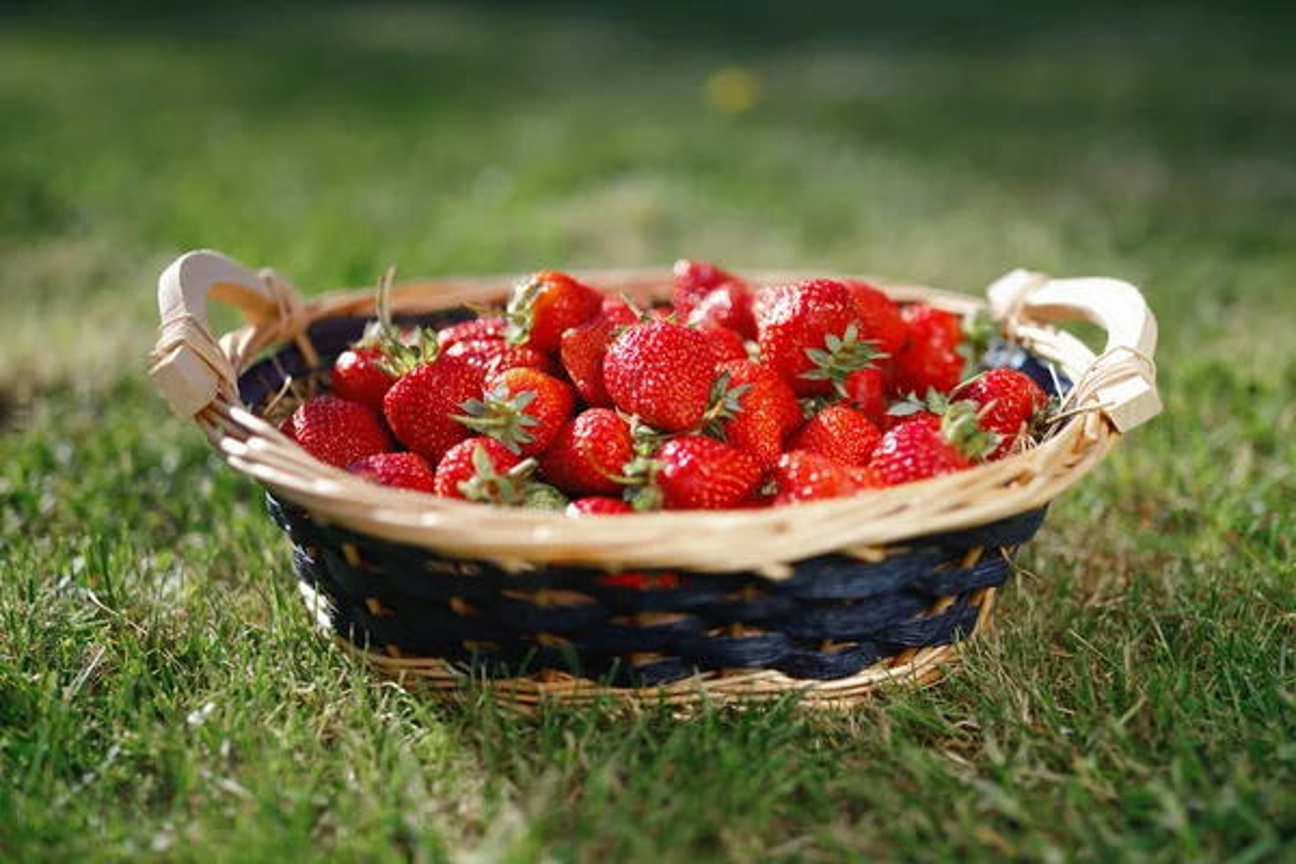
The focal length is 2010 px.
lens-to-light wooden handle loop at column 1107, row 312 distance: 741 millimetres.
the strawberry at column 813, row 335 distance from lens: 717 millimetres.
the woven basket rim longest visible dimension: 267 millimetres.
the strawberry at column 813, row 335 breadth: 37 millimetres.
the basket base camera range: 649 millimetres.
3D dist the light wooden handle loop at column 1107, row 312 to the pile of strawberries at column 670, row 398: 178 millimetres.
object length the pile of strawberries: 266 millimetres.
